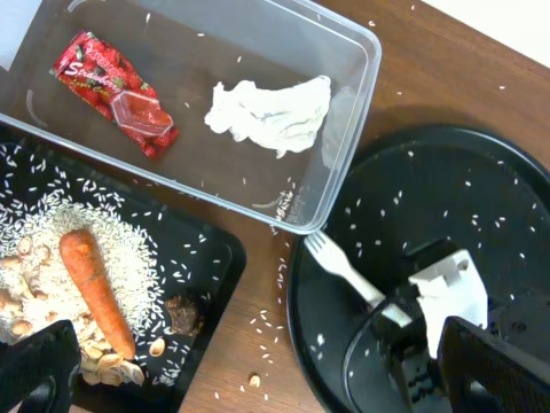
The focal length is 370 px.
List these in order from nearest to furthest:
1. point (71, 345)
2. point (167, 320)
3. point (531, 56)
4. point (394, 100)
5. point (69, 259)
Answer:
point (71, 345)
point (69, 259)
point (167, 320)
point (394, 100)
point (531, 56)

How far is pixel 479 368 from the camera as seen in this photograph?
80 millimetres

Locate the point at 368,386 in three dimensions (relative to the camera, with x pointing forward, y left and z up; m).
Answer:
(0.394, -0.098, -0.190)

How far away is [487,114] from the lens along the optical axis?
1.492 ft

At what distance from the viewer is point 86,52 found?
0.355 m

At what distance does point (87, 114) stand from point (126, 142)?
47mm

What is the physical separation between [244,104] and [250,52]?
66 mm

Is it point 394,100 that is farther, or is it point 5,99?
point 394,100

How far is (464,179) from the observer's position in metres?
0.433

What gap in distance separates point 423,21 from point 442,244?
11.63 inches

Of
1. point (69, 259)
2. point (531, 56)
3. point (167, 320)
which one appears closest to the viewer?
point (69, 259)

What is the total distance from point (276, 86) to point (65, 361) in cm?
35.6

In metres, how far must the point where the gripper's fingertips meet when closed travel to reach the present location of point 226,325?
0.295

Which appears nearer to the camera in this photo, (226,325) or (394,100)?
(226,325)

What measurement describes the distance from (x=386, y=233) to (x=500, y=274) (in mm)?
148

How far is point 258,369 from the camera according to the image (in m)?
0.376

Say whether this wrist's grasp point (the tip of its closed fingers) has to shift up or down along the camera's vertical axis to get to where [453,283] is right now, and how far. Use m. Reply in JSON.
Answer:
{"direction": "down", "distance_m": 0.024}

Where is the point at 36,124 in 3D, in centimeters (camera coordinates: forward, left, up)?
(35.1, 23.2, 8.0)

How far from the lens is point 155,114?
36.6 cm

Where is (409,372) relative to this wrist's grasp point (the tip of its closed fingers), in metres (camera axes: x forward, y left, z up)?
(0.201, -0.110, -0.097)

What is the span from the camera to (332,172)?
0.319m

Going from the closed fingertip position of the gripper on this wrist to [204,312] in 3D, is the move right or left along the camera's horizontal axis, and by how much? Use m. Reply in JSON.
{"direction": "left", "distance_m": 0.066}

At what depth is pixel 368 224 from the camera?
40.6cm

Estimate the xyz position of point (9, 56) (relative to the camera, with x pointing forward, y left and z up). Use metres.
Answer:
(0.326, 0.241, 0.136)

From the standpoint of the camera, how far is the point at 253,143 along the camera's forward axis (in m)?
0.392

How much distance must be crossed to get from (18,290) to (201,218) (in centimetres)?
17.9

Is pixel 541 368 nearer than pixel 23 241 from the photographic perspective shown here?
Yes
